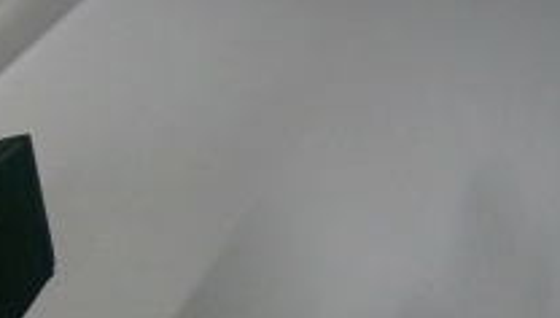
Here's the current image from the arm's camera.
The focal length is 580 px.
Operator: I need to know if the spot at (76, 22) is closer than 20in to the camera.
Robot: Yes.
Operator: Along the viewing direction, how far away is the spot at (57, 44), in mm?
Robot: Roughly 177mm.
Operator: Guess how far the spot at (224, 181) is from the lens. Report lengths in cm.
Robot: Roughly 14.4cm.
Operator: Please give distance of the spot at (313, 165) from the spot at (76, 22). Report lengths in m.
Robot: Roughly 0.092m.
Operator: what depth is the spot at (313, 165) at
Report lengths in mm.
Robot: Roughly 144mm.
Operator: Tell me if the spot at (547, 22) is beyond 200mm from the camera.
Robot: No.
